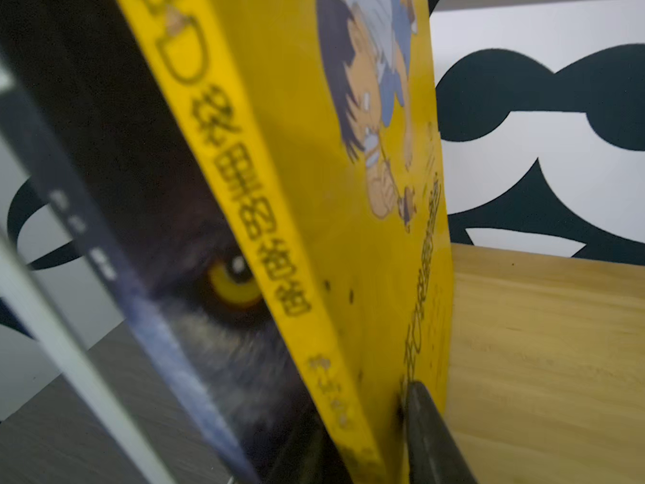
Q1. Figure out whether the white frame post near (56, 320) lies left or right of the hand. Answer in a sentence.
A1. For alignment with the white frame post near (56, 320), the direction of travel is left.

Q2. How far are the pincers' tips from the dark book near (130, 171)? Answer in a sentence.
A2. Distance from the claw tips to the dark book near (130, 171) is estimated at 8.0 centimetres.

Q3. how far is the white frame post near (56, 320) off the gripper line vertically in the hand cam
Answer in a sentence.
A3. In the eye-in-hand camera, the up/down gap between the gripper's aim and the white frame post near (56, 320) is 4.0 centimetres up.

